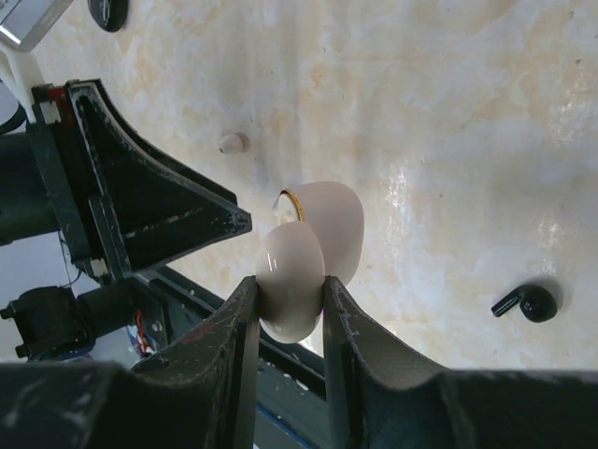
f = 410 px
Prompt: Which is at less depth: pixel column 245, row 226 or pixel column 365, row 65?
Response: pixel column 365, row 65

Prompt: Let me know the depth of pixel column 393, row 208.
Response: 0.235 metres

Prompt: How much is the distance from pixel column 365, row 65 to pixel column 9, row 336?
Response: 0.457 metres

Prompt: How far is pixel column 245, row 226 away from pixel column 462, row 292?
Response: 0.135 metres

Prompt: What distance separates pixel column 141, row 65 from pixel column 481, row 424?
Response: 0.432 metres

